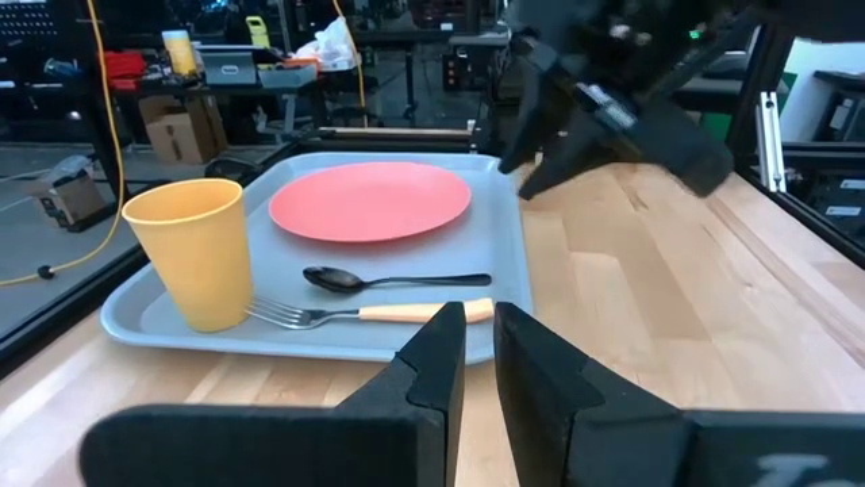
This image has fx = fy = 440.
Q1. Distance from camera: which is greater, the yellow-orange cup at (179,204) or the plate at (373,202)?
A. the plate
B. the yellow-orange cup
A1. A

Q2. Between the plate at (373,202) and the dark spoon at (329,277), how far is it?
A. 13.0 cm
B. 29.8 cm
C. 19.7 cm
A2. C

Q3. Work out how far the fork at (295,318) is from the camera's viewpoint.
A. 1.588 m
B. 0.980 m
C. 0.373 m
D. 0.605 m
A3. C

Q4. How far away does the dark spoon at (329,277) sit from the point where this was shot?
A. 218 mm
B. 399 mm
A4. B

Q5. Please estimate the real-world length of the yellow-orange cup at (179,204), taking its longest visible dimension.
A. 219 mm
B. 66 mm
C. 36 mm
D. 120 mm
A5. D

